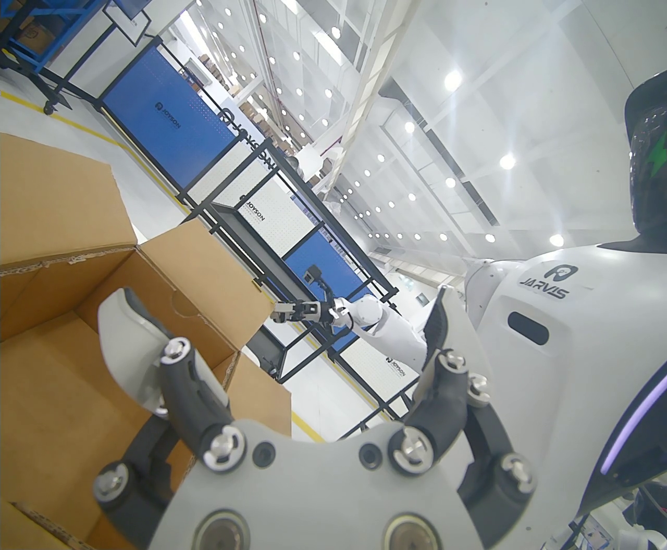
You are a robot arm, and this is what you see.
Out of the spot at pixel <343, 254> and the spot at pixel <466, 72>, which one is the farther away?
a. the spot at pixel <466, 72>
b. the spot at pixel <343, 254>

a.

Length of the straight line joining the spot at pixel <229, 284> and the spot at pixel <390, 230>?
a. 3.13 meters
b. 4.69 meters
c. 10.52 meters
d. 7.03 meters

d.

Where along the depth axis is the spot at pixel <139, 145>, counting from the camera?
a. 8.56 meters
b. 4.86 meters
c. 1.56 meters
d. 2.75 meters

d.

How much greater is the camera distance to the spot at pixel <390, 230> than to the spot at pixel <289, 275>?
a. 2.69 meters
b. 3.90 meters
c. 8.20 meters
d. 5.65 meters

d.

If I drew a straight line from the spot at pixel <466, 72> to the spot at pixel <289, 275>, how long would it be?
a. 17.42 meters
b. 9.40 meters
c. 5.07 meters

c.

